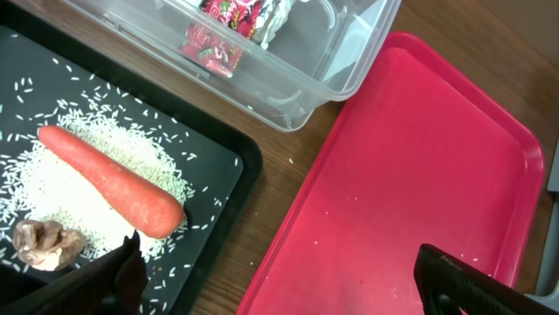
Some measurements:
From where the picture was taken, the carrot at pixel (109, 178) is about 21.5 cm away.
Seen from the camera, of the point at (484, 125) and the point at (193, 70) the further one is the point at (484, 125).
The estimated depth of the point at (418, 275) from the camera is 9.3 cm.
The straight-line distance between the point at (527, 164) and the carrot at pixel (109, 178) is 51.6 cm.
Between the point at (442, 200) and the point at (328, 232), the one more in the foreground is the point at (328, 232).
